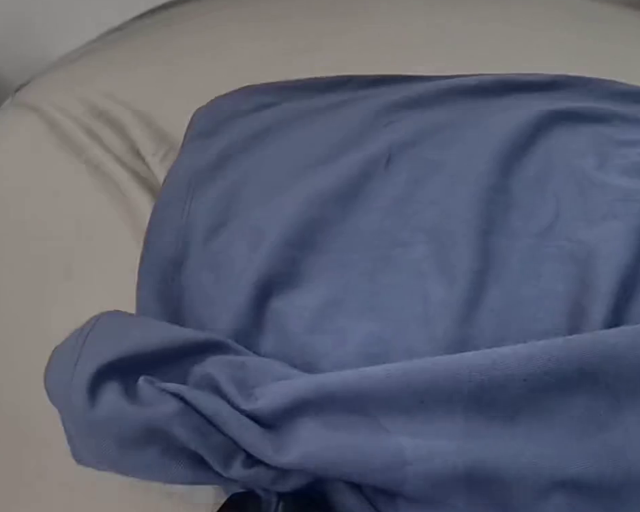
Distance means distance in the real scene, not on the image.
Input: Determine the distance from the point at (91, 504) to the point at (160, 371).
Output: 61 mm
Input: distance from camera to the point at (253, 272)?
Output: 157 mm
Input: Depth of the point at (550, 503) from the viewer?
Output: 94 mm
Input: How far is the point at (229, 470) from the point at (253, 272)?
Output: 81 mm
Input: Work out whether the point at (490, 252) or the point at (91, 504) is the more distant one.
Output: the point at (490, 252)
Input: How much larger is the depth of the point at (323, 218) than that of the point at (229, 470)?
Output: 83 mm
